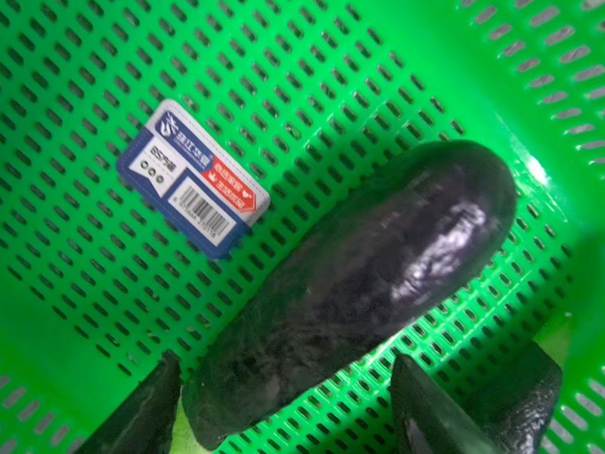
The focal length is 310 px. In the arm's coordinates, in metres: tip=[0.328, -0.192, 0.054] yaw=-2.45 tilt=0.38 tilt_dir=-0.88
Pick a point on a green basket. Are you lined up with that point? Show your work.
Green basket: at (337, 52)
Where the gripper would land: (286, 372)
Error right in the picture ≈ 0.021 m
Error up in the picture ≈ 0.104 m
Picture right, in the arm's axes = (cos(yaw), sin(yaw)) = (cos(-2.45), sin(-2.45)) = (-0.770, -0.638)
Picture up, in the arm's axes = (-sin(yaw), cos(yaw)) = (0.638, -0.770)
Move = error right * picture right + error up * picture up = 0.021 * (-0.770, -0.638) + 0.104 * (0.638, -0.770) = (0.050, -0.093) m
Target = tip + move = (0.328, -0.192) + (0.050, -0.093) = (0.378, -0.285) m
Distance to move = sqrt(0.050^2 + (-0.093)^2) = 0.106 m
Lined up (within 0.02 m)? 0.106 >= 0.02, so no
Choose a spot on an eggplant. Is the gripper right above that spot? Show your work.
Eggplant: at (416, 232)
Where the gripper would land: (286, 372)
Error right in the picture ≈ 0.037 m
Error up in the picture ≈ 0.043 m
Picture right, in the arm's axes = (cos(yaw), sin(yaw)) = (cos(-2.45), sin(-2.45)) = (-0.770, -0.638)
Picture up, in the arm's axes = (-sin(yaw), cos(yaw)) = (0.638, -0.770)
Move = error right * picture right + error up * picture up = 0.037 * (-0.770, -0.638) + 0.043 * (0.638, -0.770) = (-0.001, -0.057) m
Target = tip + move = (0.328, -0.192) + (-0.001, -0.057) = (0.327, -0.249) m
Distance to move = sqrt((-0.001)^2 + (-0.057)^2) = 0.057 m
Lined up (within 0.02 m)? 0.057 >= 0.02, so no
